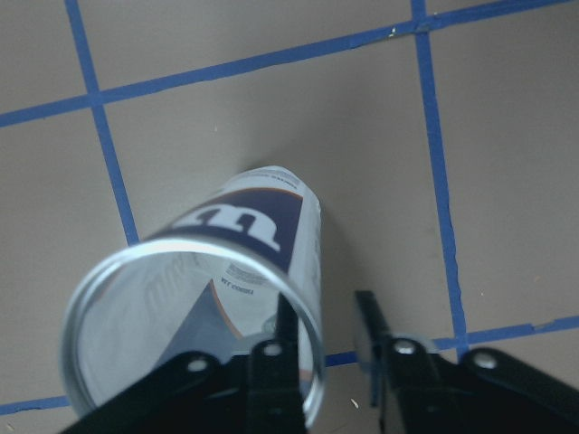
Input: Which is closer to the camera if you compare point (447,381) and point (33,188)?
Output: point (447,381)
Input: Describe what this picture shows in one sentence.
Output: A close view from above shows a white cup with a dark printed design and a white letter on a greyish surface marked with a grid of blue lines, with blurry black gripper parts at the bottom.
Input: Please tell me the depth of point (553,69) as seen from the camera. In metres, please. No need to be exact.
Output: 0.29 m
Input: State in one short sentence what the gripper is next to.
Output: The gripper is next to a cup.
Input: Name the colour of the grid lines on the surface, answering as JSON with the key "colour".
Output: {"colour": "blue"}
